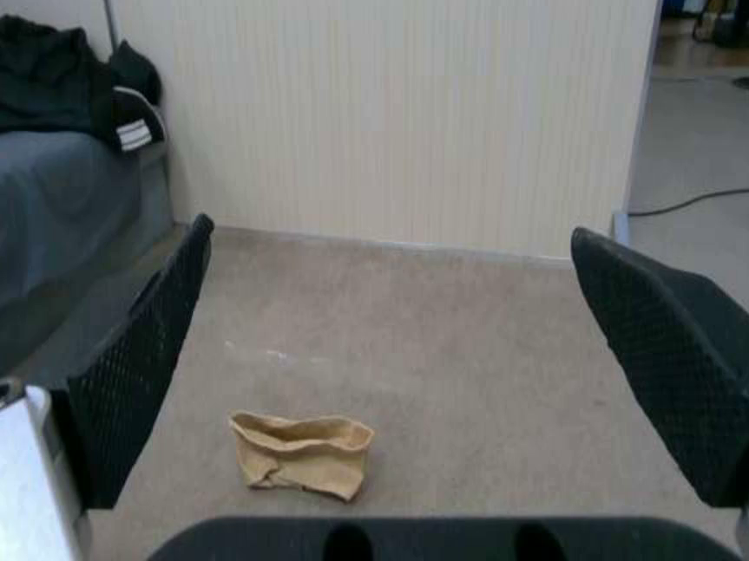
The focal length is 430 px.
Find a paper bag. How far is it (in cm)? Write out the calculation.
Position in the image: (302, 455)
Edges: (236, 444), (366, 462)
Apparent size = √((366 - 236)² + (462 - 444)²) = 131 px
Physical size ≈ 18.7 cm
Distance = focal length · physical size / apparent size = 430 · 18.7 / 131 = 61.4 cm
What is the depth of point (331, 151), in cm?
111.3
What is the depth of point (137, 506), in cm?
58.8
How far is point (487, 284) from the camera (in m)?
0.993
